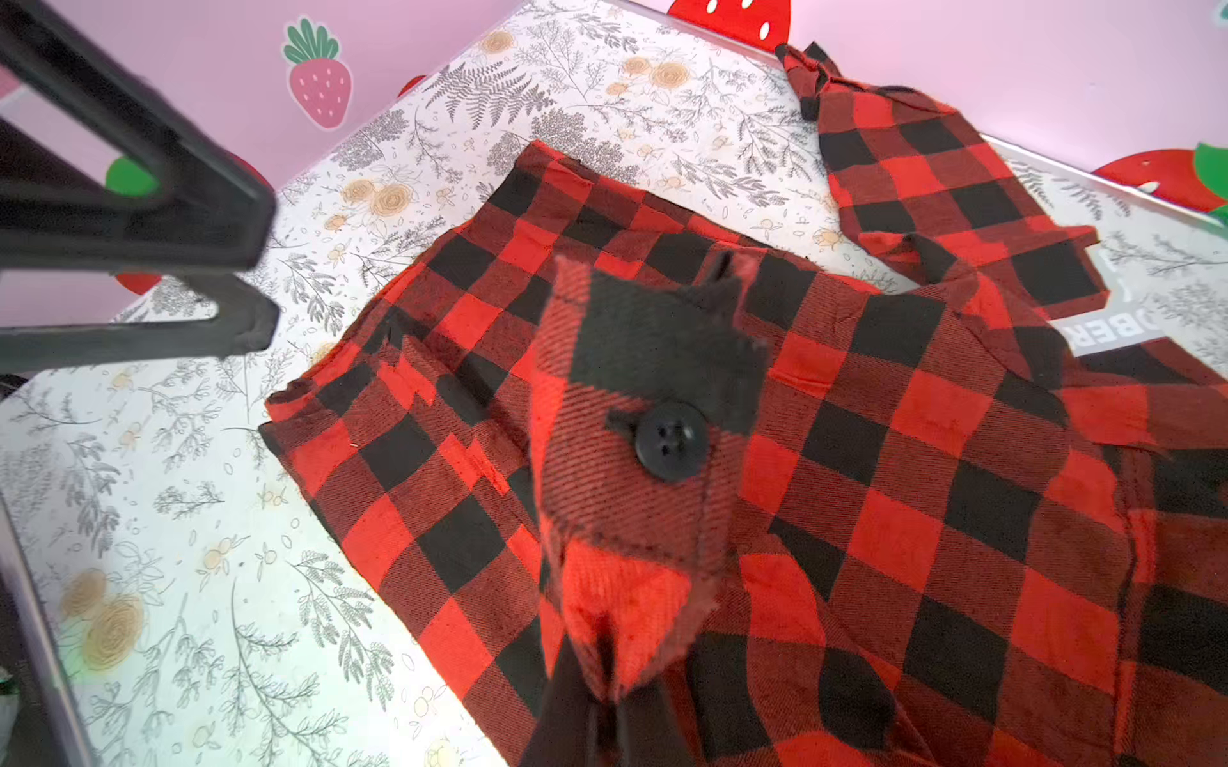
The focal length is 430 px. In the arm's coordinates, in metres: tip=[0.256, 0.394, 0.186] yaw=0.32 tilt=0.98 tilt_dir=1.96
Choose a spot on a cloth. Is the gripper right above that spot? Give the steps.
Cloth: at (927, 579)
Where the gripper would land: (632, 625)
Gap right in the picture ≈ 0.166 m
Gap up in the picture ≈ 0.020 m
Picture right, in the arm's axes = (cos(yaw), sin(yaw)) = (cos(0.32), sin(0.32)) = (0.949, 0.315)
Picture up, in the arm's axes = (-sin(yaw), cos(yaw)) = (-0.315, 0.949)
Move = gap right × picture right + gap up × picture up = 0.166 × (0.949, 0.315) + 0.020 × (-0.315, 0.949) = (0.151, 0.071) m
Goal = tip + move = (0.256, 0.394) + (0.151, 0.071) = (0.407, 0.465) m
Distance to move = √(0.151² + 0.071²) = 0.167 m
Lined up (within 0.02 m)? 0.167 ≥ 0.02, so no
